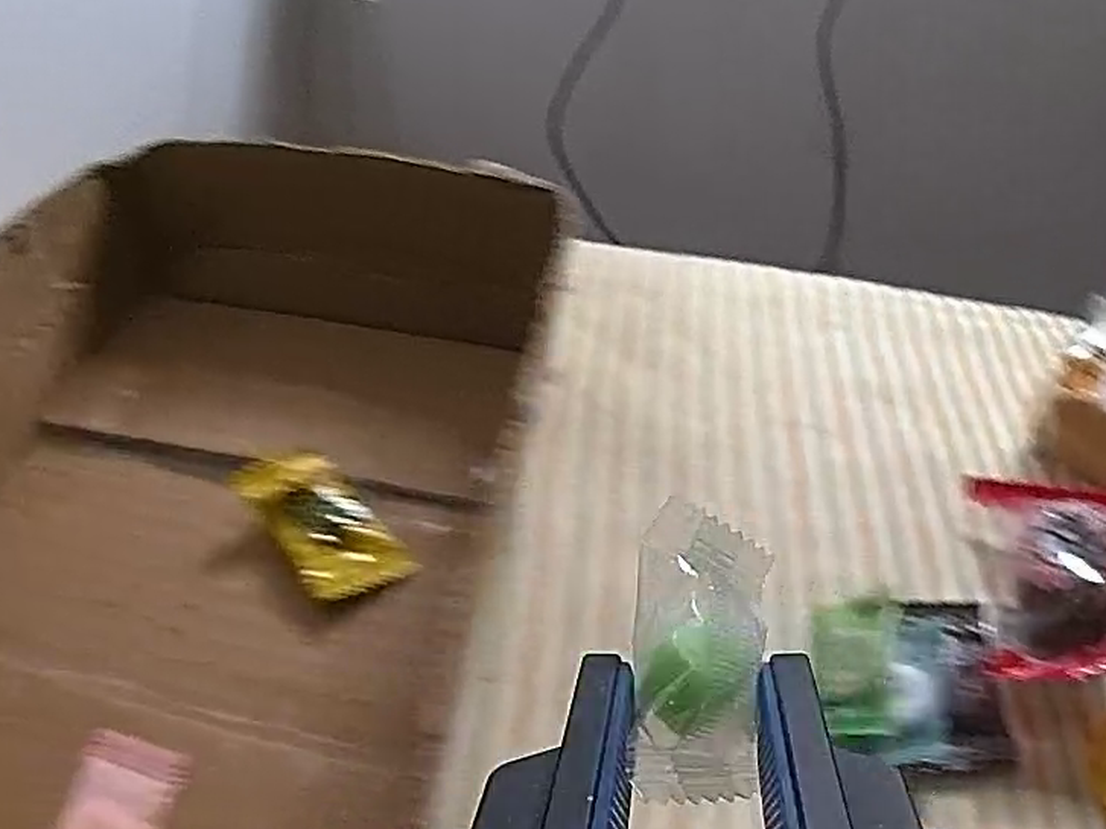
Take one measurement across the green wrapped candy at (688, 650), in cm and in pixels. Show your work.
True span ≈ 1.8 cm
Endpoints: (630, 647), (762, 655)
Apparent span = √((762 − 630)² + (655 − 647)²) = 132 px
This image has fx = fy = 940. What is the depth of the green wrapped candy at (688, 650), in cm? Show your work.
Depth = focal length × true span / apparent span = 940 × 1.8 / 132 = 12.8 cm
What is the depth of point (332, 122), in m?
0.627
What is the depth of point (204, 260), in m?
0.294
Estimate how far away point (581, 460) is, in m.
0.280
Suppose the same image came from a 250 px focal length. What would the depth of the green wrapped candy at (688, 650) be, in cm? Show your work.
Depth = focal length × true span / apparent span = 250 × 1.8 / 132 = 3.4 cm
